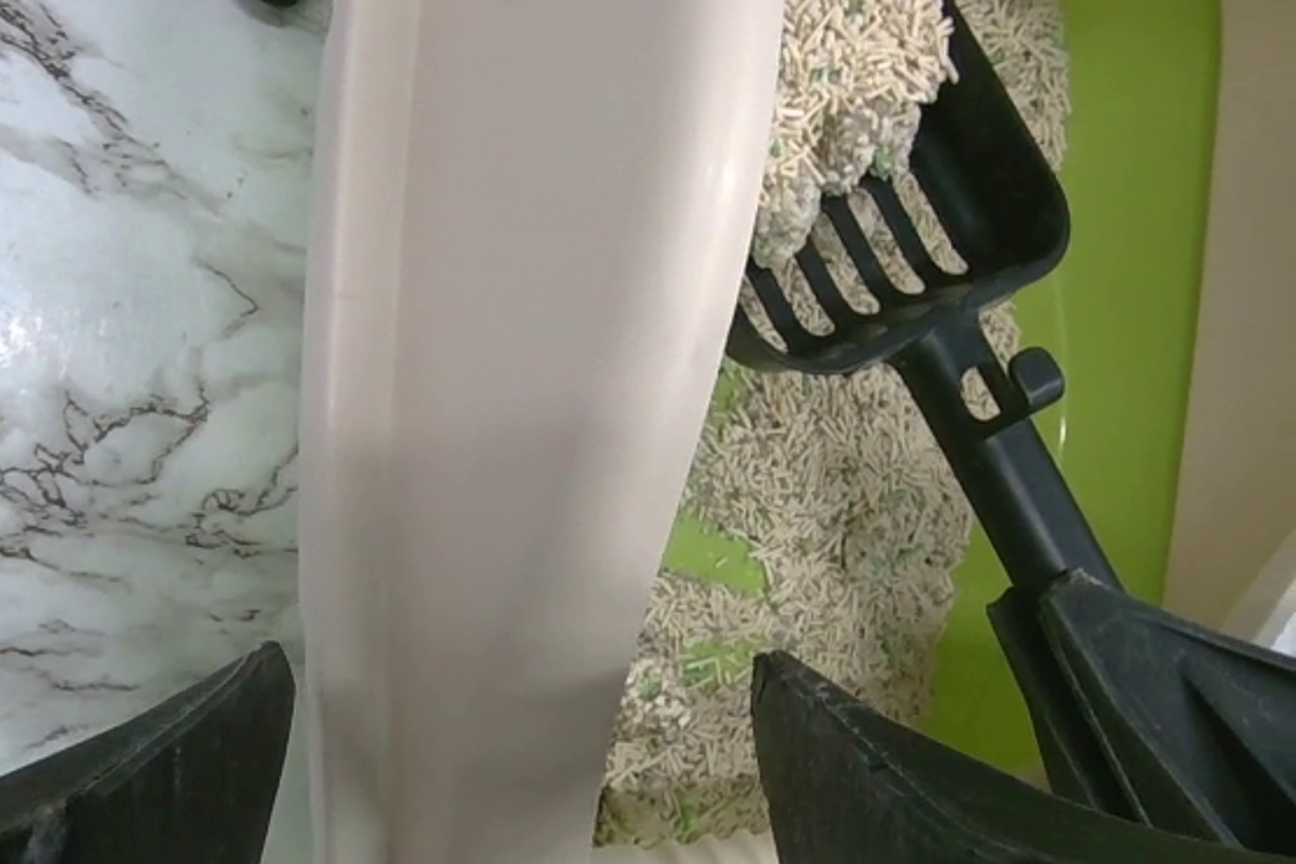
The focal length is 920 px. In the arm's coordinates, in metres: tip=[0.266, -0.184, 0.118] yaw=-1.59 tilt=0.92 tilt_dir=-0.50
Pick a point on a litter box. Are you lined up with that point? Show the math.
Litter box: at (527, 455)
Going straight down, the gripper lands at: (517, 673)
Error right in the image ≈ -0.009 m
Error up in the image ≈ 0.036 m
Image right, in the arm's axes = (cos(yaw), sin(yaw)) = (cos(-1.59), sin(-1.59)) = (-0.019, -1.000)
Image up, in the arm's axes = (-sin(yaw), cos(yaw)) = (1.000, -0.019)
Move = error right × image right + error up × image up = -0.009 × (-0.019, -1.000) + 0.036 × (1.000, -0.019) = (0.036, 0.008) m
Target = tip + move = (0.266, -0.184) + (0.036, 0.008) = (0.302, -0.176) m
Distance to move = √(0.036² + 0.008²) = 0.037 m
Lined up (within 0.02 m)? 0.037 ≥ 0.02, so no
